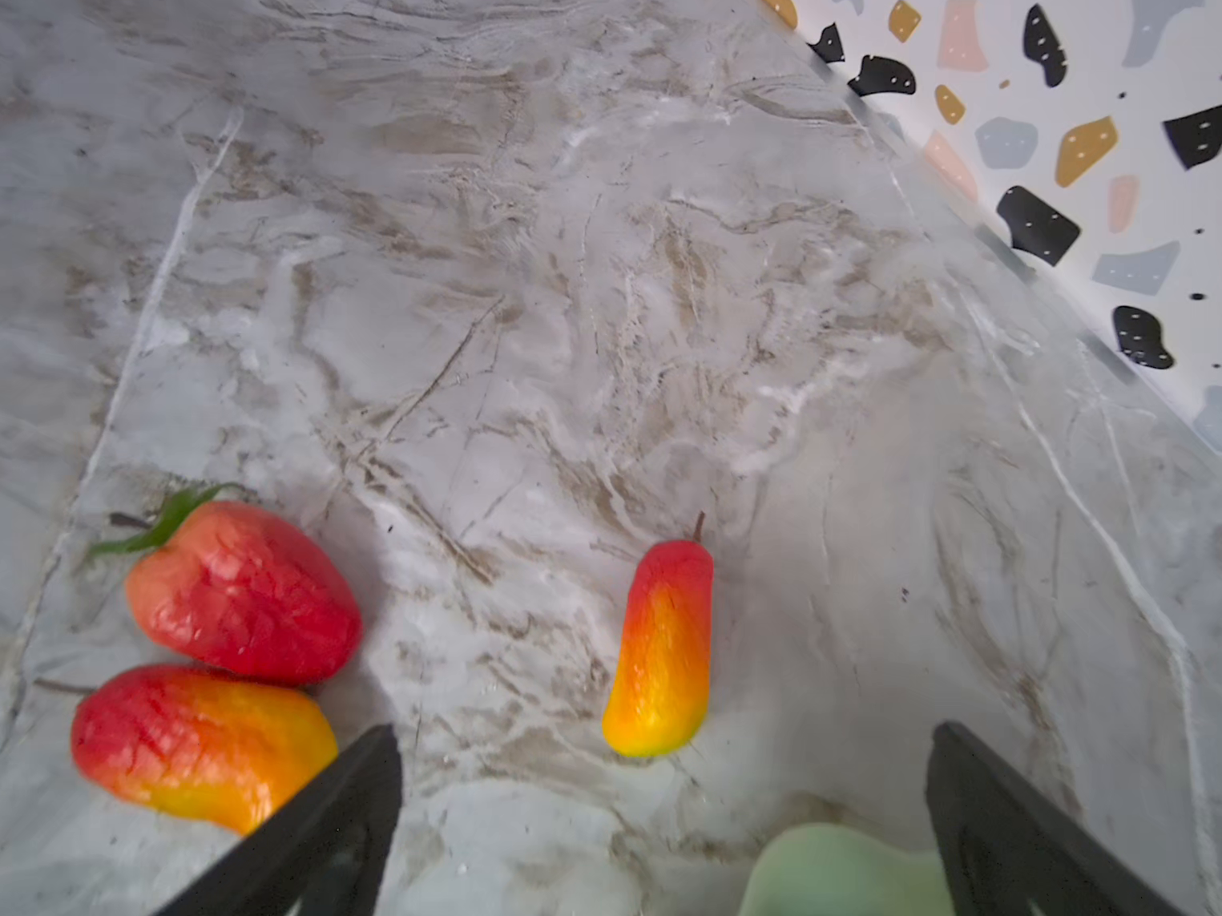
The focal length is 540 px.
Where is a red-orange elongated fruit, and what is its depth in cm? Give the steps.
Pixel: (659, 695)
Edge pixels: (623, 627), (709, 644)
Size in pixels = sqrt((709 - 623)^2 + (644 - 627)^2) = 88 px
Physical size ≈ 3.5 cm
Distance = focal length * physical size / size in pixels = 540 * 3.5 / 88 = 21.5 cm
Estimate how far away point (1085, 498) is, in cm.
31.1
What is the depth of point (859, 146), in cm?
37.6
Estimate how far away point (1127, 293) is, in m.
0.358
